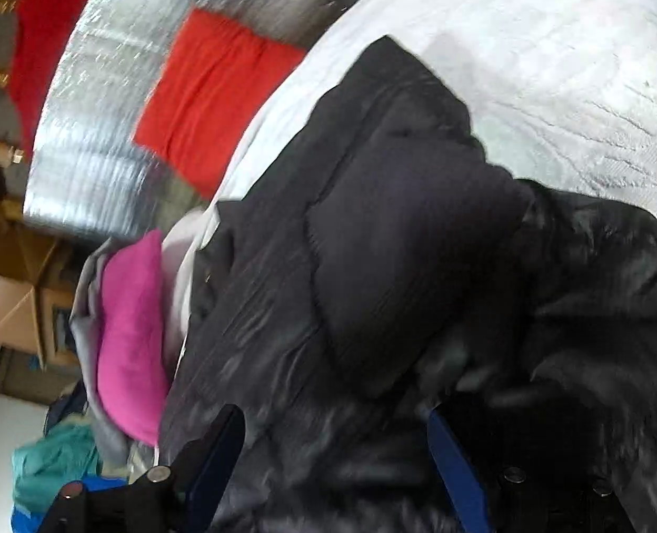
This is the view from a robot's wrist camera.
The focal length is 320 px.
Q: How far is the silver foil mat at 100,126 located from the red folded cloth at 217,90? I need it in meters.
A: It comes to 0.412 meters.
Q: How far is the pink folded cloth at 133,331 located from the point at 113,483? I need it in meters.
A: It comes to 0.556 meters.
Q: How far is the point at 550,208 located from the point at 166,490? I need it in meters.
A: It comes to 0.138 meters.
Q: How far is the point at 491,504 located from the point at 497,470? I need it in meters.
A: It comes to 0.013 meters.
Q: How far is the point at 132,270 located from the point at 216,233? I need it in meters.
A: It comes to 0.203 meters.
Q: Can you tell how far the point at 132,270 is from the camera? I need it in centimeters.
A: The point at 132,270 sits about 47.6 centimeters away.
